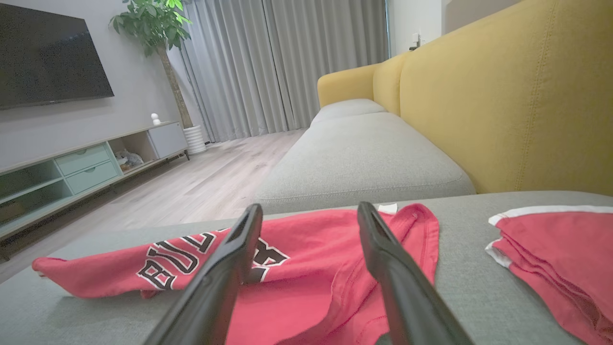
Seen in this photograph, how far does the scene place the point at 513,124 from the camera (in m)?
0.453

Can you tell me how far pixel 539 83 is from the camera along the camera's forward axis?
1.298 ft

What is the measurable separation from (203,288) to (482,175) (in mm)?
668

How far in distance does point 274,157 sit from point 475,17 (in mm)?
1710

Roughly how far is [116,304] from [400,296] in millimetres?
339

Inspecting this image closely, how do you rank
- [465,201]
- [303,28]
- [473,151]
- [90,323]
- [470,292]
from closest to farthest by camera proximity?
[470,292] < [90,323] < [465,201] < [473,151] < [303,28]

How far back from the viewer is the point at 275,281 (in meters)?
0.243

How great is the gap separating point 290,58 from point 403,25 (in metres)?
1.580

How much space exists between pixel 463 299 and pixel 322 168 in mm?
481

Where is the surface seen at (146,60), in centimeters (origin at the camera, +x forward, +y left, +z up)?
(280.3, 194.9, 159.5)

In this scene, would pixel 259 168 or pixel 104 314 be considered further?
pixel 259 168

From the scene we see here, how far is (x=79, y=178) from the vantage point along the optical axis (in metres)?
1.720

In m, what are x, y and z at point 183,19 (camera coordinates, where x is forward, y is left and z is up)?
(2.870, 1.534, 2.138)

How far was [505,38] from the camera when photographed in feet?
1.489

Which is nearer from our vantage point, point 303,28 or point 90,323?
point 90,323

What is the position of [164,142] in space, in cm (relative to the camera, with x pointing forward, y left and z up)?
(254.1, 154.2, 53.0)

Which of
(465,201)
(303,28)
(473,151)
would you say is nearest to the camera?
(465,201)

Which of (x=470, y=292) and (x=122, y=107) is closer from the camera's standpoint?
(x=470, y=292)

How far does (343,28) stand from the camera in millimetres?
3033

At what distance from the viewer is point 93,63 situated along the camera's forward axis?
211.1cm

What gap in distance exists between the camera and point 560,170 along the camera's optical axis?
427 mm

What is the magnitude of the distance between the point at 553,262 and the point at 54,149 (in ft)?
9.281

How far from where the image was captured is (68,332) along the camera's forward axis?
244 mm
